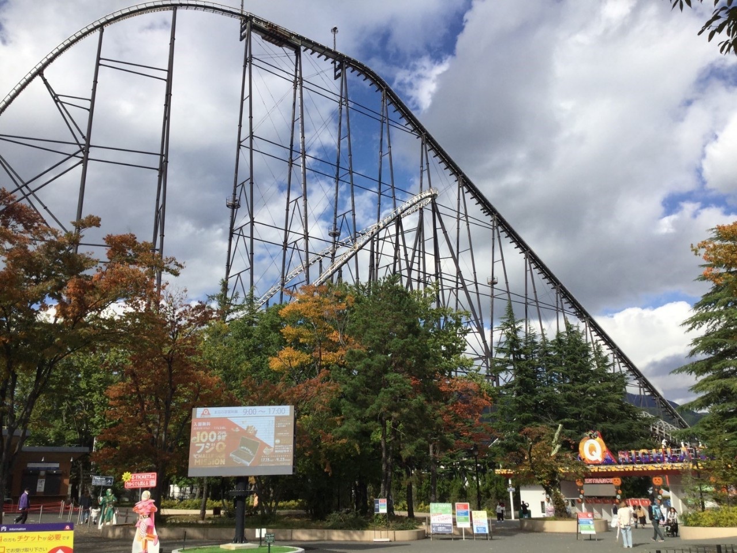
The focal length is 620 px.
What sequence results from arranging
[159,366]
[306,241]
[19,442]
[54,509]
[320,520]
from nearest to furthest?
1. [19,442]
2. [159,366]
3. [320,520]
4. [54,509]
5. [306,241]

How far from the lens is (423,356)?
81.0ft

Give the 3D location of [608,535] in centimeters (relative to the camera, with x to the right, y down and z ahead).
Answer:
(885, 955, 2300)

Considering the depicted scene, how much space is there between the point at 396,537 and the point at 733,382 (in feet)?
47.3

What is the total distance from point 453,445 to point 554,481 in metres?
4.76

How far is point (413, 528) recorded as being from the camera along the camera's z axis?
2172 cm

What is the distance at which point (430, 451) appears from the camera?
1055 inches

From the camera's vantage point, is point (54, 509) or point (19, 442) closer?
point (19, 442)

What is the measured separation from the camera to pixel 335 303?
2777cm

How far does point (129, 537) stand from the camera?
2044 cm

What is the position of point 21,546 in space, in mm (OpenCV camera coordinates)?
(-5533, 4295, 9922)

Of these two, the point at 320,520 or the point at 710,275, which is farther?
the point at 320,520

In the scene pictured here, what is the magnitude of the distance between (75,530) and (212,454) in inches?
423

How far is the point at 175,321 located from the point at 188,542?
6963mm

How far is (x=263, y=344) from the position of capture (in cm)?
3091

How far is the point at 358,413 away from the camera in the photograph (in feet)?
73.5

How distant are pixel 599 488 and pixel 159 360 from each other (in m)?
19.5

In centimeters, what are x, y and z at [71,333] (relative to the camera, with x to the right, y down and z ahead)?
(-723, 138, 1515)

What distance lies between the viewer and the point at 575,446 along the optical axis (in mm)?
38000

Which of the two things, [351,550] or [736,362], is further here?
[736,362]

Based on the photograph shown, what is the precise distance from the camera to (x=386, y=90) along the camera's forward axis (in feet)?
142

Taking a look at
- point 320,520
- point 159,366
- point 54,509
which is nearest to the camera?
point 159,366

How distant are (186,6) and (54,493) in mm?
26434
